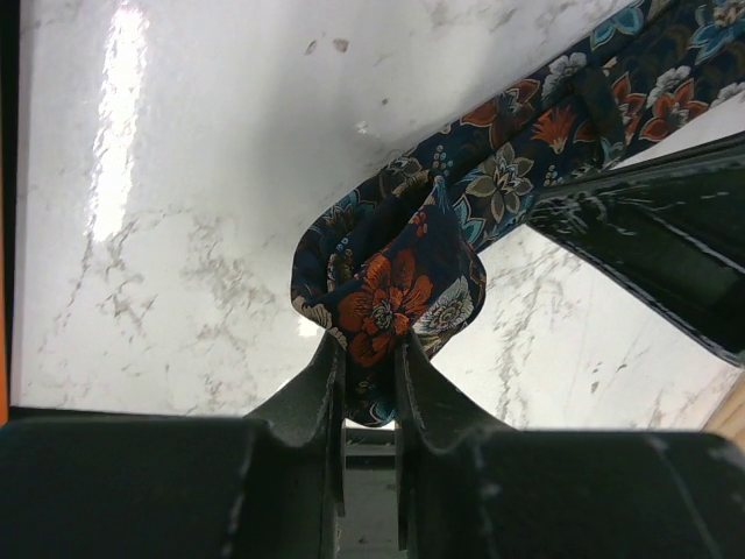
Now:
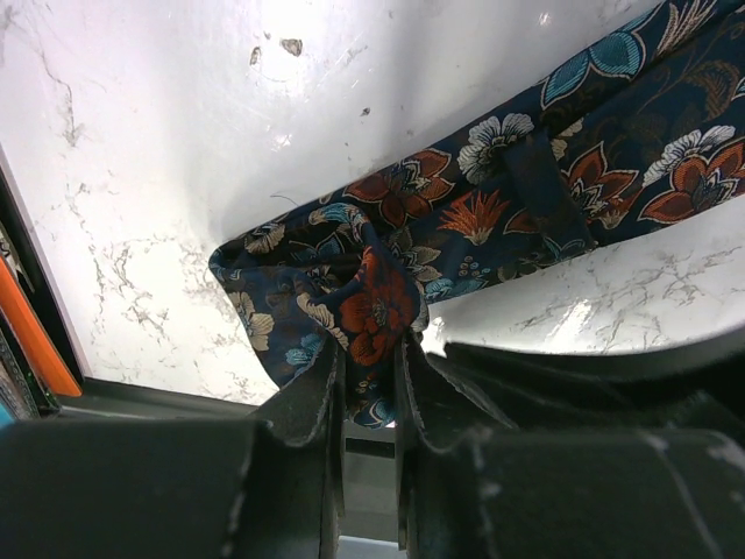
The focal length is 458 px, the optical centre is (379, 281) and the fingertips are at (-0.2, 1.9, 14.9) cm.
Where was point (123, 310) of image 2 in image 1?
[101, 300]
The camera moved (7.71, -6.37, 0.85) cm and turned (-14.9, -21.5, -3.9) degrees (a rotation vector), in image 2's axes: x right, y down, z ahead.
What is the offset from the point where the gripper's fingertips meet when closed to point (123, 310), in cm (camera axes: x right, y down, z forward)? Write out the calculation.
Same point in image 1: (101, 300)
Lens distortion: small
Without the rotation = (101, 300) rotated by (14.9, 21.5, 3.9) degrees = (300, 172)
Disparity in x = 300 - 123 = 177 px
Pixels from centre = 300 - 379 = -79 px
Depth = (focal length × move right - pixels from centre × move ahead) / disparity = (458 × 7.71 - (-79) × 0.85) / 177 = (3531.18 - (-67.15)) / 177 = 3598.33 / 177 = 20.3 cm
Right of the camera = (x - centre x) × depth / focal length = (123 - 379) × 20.3 / 458 = -11.3 cm
Down from the camera = (y - centre y) × depth / focal length = (310 - 281) × 20.3 / 458 = 1.3 cm
From the fingertips = (right, down, depth) - fingertips = (-11.3, 1.3, 20.3) - (-0.2, 1.9, 14.9) = (-11.1, -0.6, 5.4) cm
Between the fingers? no
